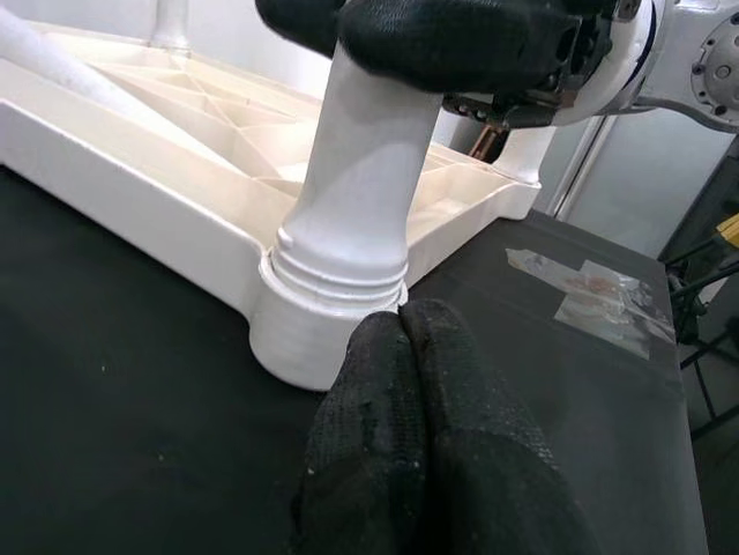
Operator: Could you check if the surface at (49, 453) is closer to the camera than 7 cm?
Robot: no
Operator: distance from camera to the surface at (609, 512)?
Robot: about 18 cm
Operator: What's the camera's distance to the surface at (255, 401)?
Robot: about 16 cm
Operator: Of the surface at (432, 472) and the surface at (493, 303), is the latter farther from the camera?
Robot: yes
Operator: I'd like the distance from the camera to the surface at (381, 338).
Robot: about 8 cm
